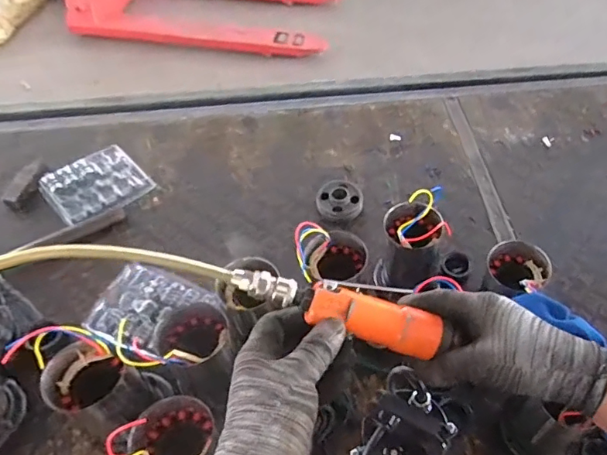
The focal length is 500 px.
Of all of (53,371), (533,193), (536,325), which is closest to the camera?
(536,325)

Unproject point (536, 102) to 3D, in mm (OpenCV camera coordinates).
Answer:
(583, -314, 1175)

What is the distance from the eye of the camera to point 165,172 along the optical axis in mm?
1102

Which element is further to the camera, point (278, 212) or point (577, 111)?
point (577, 111)

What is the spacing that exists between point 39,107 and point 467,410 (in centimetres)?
113.4

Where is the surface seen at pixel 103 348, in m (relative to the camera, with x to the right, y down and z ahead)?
(-0.243, 0.155, 0.674)

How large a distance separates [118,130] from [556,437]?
104.3 cm

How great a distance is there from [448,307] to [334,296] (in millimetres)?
102

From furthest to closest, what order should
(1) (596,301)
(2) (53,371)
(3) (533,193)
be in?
(3) (533,193), (1) (596,301), (2) (53,371)

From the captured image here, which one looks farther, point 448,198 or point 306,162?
point 306,162

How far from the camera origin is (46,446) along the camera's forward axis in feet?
2.504

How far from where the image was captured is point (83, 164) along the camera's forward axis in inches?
42.92

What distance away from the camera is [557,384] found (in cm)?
35.5

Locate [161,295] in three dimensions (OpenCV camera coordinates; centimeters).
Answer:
(-22.8, 11.6, 88.5)

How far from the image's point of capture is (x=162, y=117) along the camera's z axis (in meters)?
1.210

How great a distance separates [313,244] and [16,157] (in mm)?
763

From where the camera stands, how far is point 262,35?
2653 millimetres

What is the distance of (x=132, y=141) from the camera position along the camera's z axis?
1.147 m

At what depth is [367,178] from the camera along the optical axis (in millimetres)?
1058

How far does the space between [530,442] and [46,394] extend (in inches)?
24.88

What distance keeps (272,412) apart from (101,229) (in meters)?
0.777

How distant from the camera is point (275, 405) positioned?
1.099 ft

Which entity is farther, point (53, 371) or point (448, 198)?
point (448, 198)
